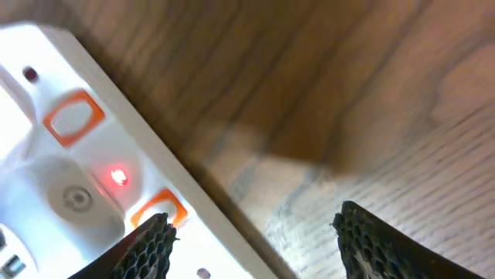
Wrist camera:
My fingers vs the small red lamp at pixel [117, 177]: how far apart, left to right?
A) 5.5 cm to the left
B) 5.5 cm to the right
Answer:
A) 5.5 cm to the left
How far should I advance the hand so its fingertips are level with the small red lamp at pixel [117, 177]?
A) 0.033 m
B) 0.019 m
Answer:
B) 0.019 m
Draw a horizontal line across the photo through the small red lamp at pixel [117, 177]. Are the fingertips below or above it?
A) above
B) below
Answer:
B) below
